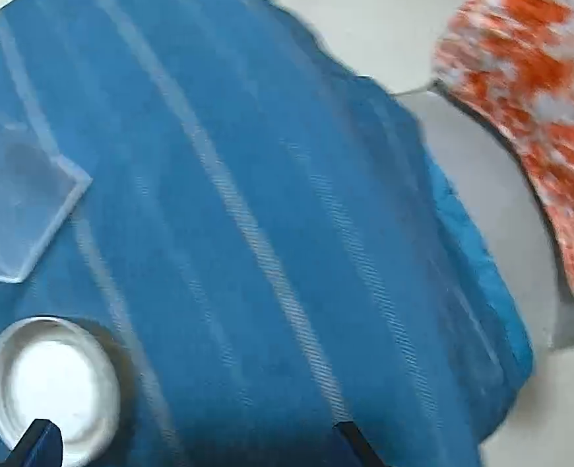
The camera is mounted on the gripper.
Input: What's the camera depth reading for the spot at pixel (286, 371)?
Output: 6.0 inches, roughly.
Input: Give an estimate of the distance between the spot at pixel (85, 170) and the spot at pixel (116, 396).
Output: They're about 4.2 inches apart.
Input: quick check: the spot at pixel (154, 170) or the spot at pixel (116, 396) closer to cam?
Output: The spot at pixel (116, 396) is the nearer one.
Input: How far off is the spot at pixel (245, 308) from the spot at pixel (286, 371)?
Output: 1.2 inches
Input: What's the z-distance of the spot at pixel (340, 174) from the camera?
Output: 6.8 inches, roughly.
